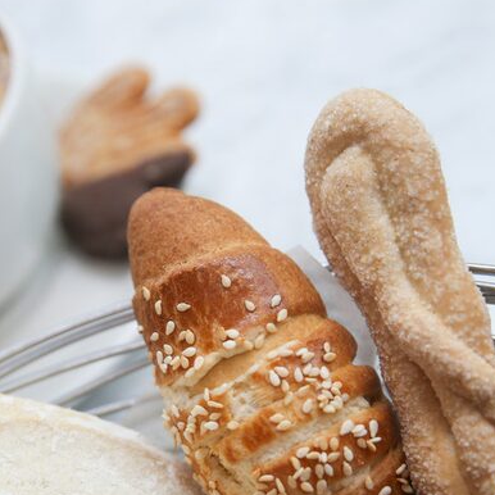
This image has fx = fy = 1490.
Which object lies further away from the lens, the chocolate pastry located at (121, 157) or the twisted sugar pastry located at (454, 377)?

the chocolate pastry

Assess if point (473, 82) is at a larger distance from the camera than the brown bread roll located at (259, 376).

yes

How far are the twisted sugar pastry located at (454, 377) and the chocolate pastry located at (121, 157) from each other? Roughly is fine. Don't use digits.

eight inches

Please report the distance between the lens and point (171, 62). Roughly is fine. Don't use digits.

twenty-three inches

